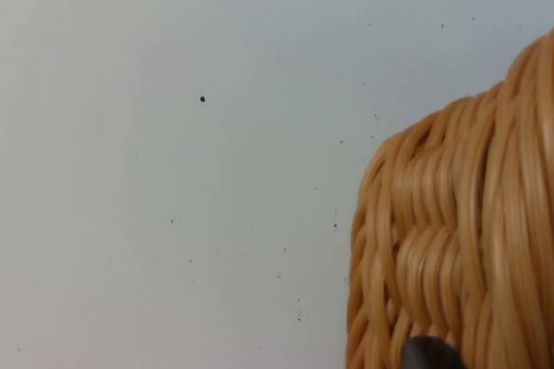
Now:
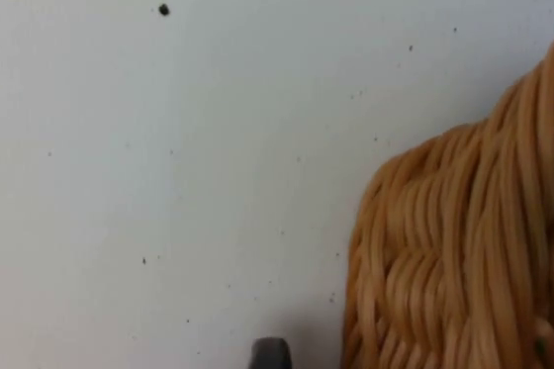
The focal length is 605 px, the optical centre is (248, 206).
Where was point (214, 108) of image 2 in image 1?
[221, 150]
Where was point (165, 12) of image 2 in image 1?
[203, 100]
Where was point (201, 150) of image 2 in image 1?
[211, 170]
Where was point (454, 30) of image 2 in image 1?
[371, 138]
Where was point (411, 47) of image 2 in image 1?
[341, 142]
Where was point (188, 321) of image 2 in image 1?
[190, 259]
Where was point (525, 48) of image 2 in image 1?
hidden
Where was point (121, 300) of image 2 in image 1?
[156, 237]
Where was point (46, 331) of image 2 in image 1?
[117, 241]
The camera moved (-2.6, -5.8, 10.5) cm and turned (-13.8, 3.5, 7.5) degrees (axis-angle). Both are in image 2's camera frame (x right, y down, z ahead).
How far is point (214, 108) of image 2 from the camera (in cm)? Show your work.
Match in image 1: (221, 150)
Lens distortion: small
With the camera's turn undone = (221, 150) rotated by (13.8, -3.5, -7.5) degrees = (164, 3)
Disparity in y = 3 - 108 = -105 px
Pixels from centre = 3 - 206 = -203 px
Depth = (focal length * move down - pixels from centre * move ahead) / disparity = (605 * (-5.8) - (-203) * 10.5) / (-105) = (-3509 - (-2131.5)) / (-105) = -1377.5 / (-105) = 13.1 cm
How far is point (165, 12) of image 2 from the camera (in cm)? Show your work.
Match in image 1: (203, 100)
Lens distortion: small
With the camera's turn undone = (203, 100) rotated by (13.8, -3.5, -7.5) degrees = (136, -51)
Disparity in y = -51 - 12 = -63 px
Pixels from centre = -51 - 206 = -257 px
Depth = (focal length * move down - pixels from centre * move ahead) / disparity = (605 * (-5.8) - (-257) * 10.5) / (-63) = (-3509 - (-2698.5)) / (-63) = -810.5 / (-63) = 12.9 cm
